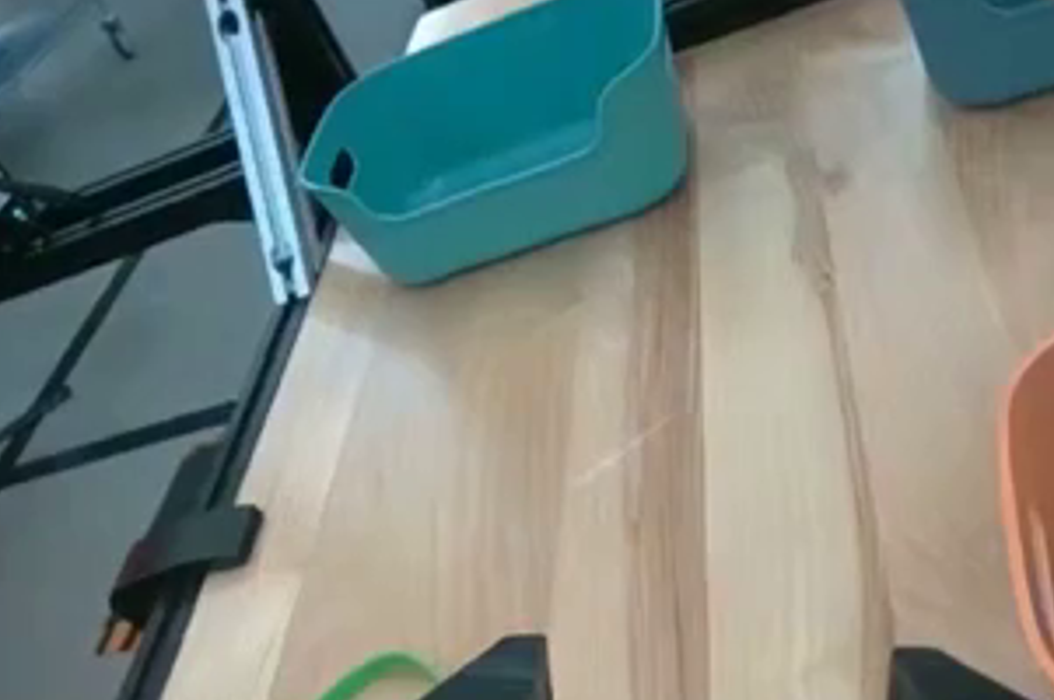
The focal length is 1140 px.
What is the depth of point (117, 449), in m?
2.124
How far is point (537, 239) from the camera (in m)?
0.450
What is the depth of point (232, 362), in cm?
219.1
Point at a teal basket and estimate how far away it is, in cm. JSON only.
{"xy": [495, 145], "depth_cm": 51.4}
